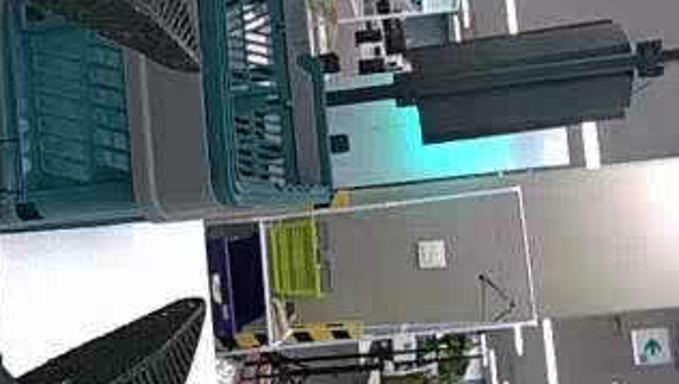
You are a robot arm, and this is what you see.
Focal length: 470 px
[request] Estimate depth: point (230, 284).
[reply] 185.3cm.
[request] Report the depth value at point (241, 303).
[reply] 198.1cm.
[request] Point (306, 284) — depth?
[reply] 200.5cm.
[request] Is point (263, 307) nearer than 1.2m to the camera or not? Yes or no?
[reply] No.
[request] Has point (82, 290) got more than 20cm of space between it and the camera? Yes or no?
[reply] Yes.
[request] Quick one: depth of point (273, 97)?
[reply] 58.1cm.
